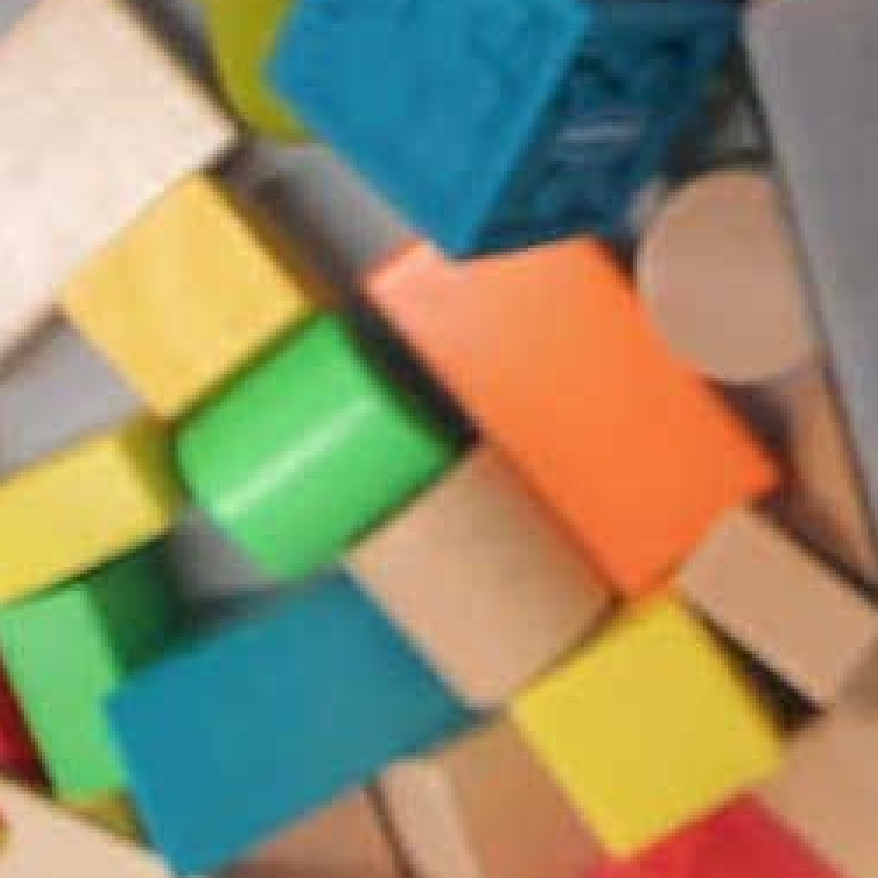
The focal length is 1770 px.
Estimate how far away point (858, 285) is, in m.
0.322
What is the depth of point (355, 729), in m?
0.402
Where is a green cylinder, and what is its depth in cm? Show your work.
Pixel: (309, 439)
Endpoints: (223, 527), (393, 381)
Apparent size = sqrt((393 - 223)^2 + (527 - 381)^2) = 224 px
Actual size ≈ 4.8 cm
Depth = focal length * actual size / apparent size = 1770 * 4.8 / 224 = 37.9 cm
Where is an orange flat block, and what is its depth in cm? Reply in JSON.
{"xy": [575, 400], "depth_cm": 38.5}
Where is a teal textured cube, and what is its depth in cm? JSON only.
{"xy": [501, 29], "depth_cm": 30.6}
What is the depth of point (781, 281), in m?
0.356
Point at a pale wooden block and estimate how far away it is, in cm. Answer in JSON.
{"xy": [8, 173], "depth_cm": 37.1}
